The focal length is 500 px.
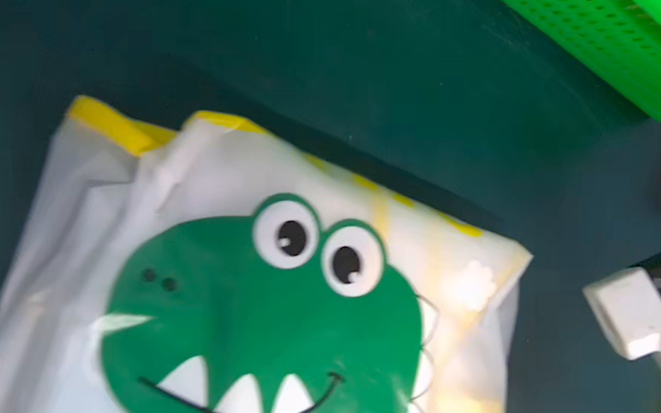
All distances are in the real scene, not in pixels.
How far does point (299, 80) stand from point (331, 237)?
70 millimetres

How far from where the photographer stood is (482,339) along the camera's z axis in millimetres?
219

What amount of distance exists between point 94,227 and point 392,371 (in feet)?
0.37

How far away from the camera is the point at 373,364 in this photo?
0.18 m

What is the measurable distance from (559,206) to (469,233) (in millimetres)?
108

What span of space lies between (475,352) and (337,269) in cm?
7.9

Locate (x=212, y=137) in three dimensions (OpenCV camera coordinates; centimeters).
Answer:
(-3.8, -2.1, 16.2)

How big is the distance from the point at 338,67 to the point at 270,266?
94 millimetres

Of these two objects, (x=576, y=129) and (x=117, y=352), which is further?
(x=576, y=129)

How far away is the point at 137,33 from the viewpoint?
0.18m

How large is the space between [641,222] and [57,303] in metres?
0.34

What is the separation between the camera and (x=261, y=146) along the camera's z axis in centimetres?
16.9

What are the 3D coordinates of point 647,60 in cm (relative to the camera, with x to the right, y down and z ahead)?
(15.0, -6.5, 23.2)

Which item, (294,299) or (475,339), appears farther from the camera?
(475,339)

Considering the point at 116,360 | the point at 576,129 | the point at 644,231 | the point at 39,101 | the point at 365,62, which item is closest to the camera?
the point at 116,360

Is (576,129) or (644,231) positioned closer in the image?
(576,129)

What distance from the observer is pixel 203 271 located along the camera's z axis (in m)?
0.16

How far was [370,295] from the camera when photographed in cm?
18.4

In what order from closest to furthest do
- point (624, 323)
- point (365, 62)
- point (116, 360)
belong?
point (116, 360) → point (624, 323) → point (365, 62)

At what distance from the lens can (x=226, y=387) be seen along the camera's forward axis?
160 mm

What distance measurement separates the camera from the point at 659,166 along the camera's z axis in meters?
0.33

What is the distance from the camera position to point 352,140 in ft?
0.74

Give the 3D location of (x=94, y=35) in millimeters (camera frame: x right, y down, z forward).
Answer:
(-83, -56, 174)
